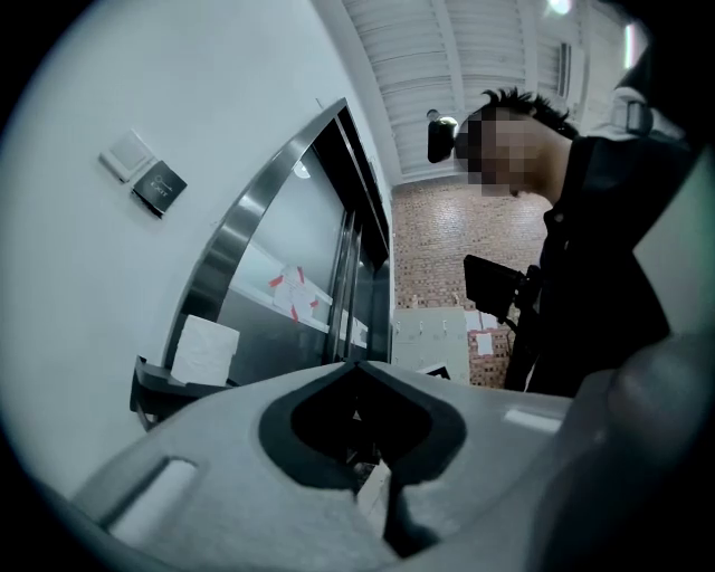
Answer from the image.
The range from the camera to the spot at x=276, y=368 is 0.7 m.
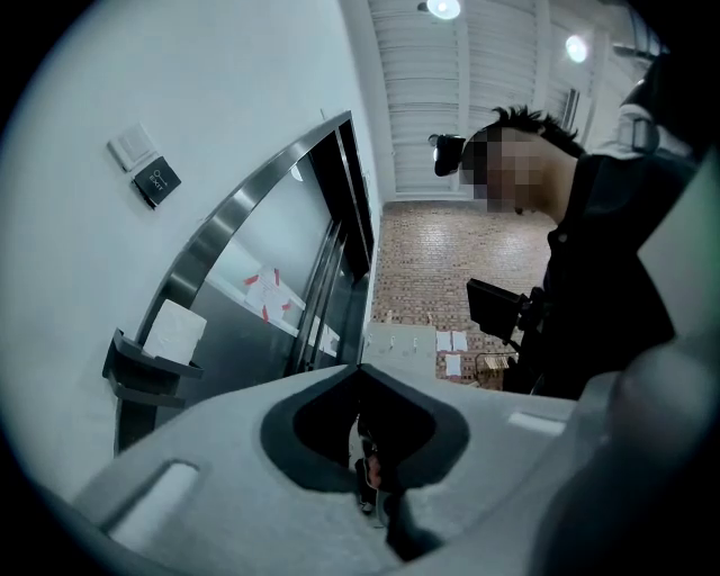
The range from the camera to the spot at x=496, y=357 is 1.9 m.
